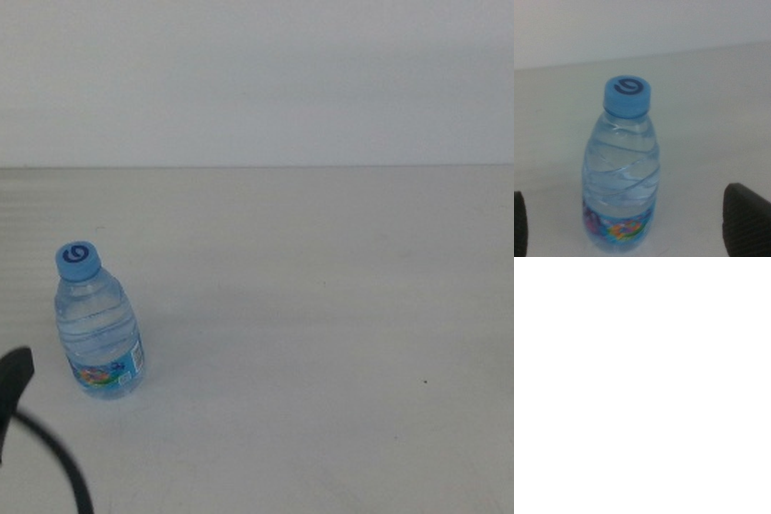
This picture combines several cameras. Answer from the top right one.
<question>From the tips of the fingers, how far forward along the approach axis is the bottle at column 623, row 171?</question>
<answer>4 inches</answer>
